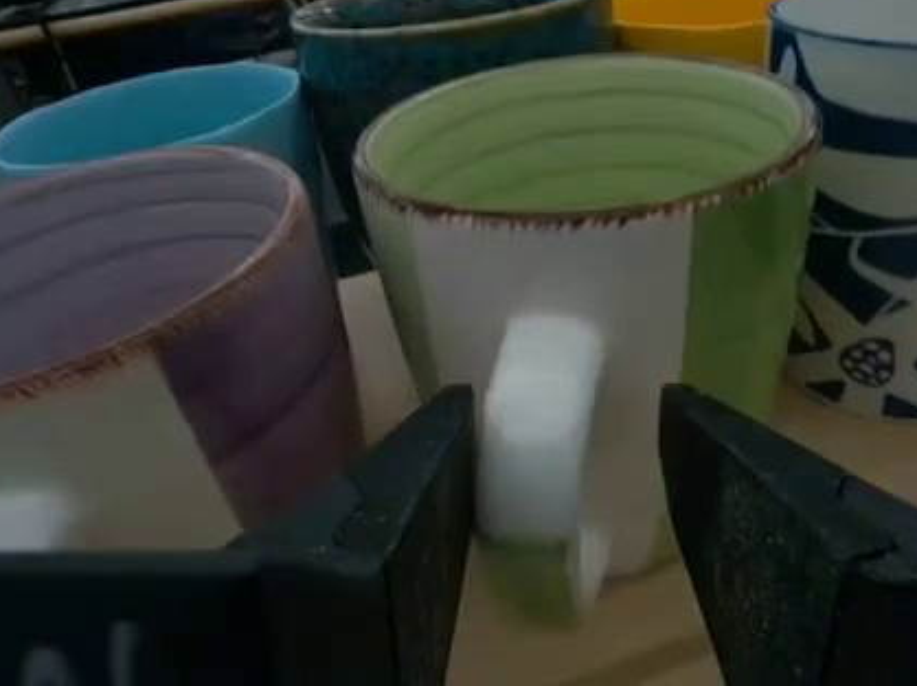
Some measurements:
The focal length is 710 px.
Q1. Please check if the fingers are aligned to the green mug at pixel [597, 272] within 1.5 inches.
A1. Yes

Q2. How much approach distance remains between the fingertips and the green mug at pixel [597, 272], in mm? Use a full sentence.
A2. For the fingertips to be even with the green mug at pixel [597, 272], the arm must advance 14 millimetres.

